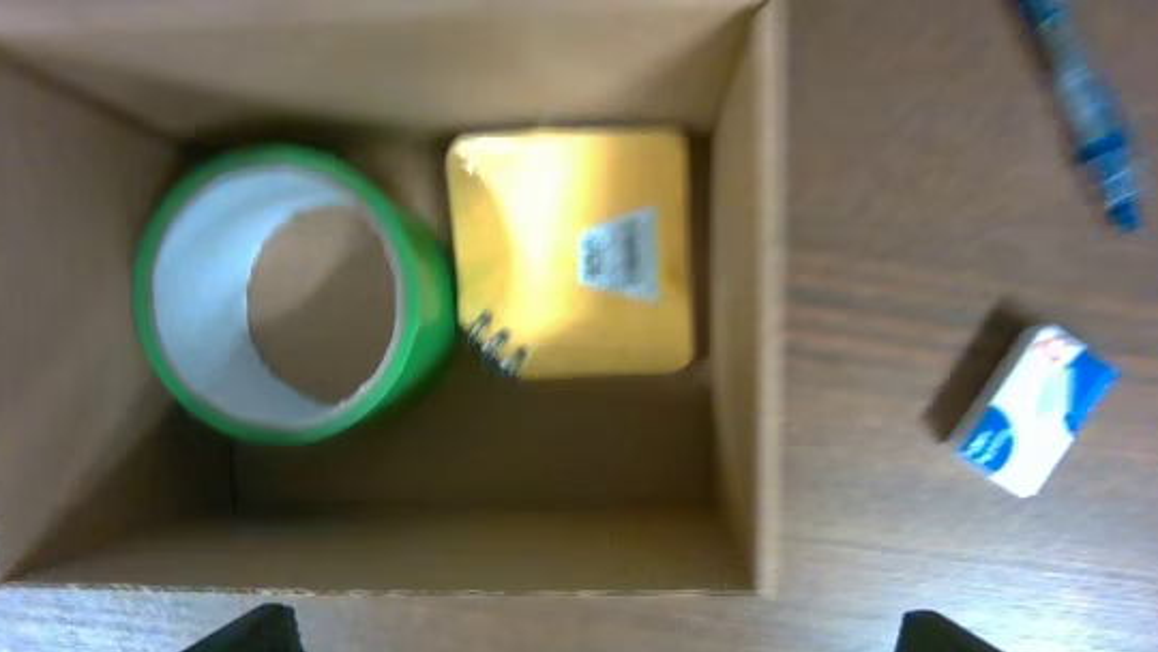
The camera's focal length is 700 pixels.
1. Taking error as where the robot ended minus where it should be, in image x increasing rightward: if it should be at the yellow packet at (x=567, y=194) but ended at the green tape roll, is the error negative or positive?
negative
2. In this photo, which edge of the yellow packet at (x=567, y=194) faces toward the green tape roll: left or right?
left
